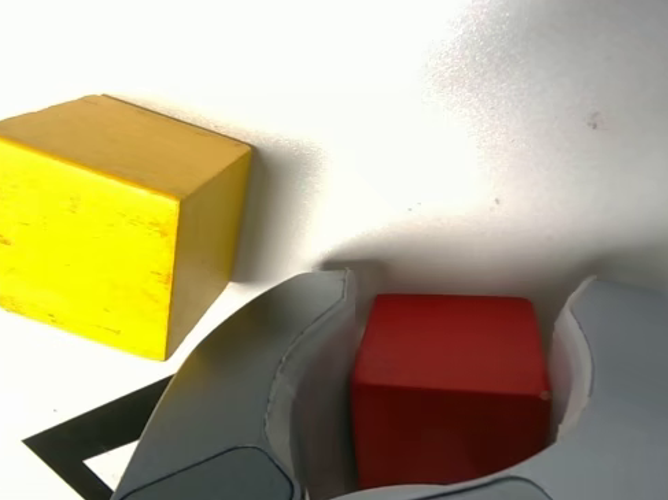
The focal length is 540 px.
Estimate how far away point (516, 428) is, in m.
0.106
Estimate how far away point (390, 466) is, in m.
0.119
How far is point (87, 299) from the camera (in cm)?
11.1
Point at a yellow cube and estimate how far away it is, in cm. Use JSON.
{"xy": [113, 200], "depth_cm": 9.8}
